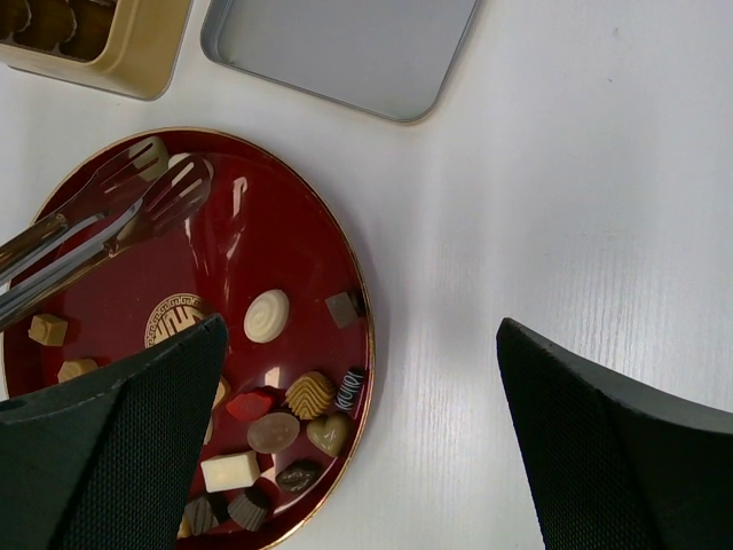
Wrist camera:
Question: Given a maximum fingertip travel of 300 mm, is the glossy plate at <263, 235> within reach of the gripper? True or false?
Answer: true

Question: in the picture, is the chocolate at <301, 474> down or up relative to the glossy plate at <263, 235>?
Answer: down

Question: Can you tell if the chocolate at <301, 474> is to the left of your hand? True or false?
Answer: true

